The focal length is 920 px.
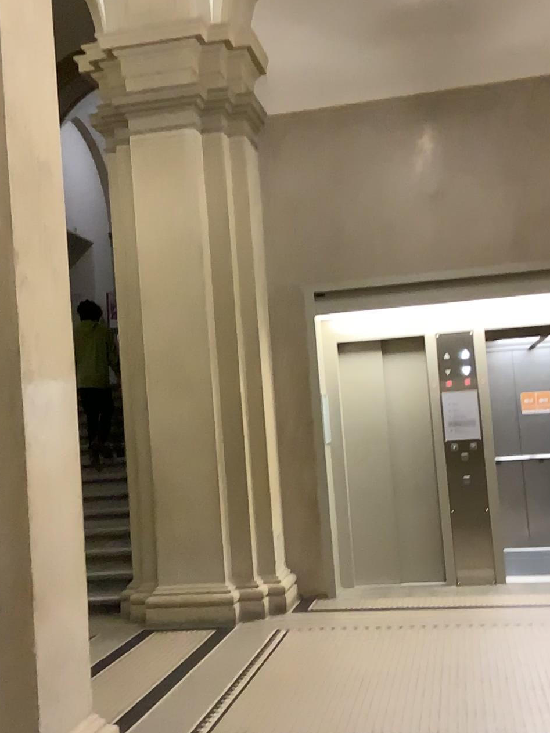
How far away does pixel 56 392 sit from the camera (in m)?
3.83

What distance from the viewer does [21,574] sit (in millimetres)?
3620

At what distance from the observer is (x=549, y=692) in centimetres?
460

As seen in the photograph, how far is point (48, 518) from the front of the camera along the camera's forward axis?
3810 millimetres

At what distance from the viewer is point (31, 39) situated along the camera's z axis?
3915 mm

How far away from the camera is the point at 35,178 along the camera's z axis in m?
3.81

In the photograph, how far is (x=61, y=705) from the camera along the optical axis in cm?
386

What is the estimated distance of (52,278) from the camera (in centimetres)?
385
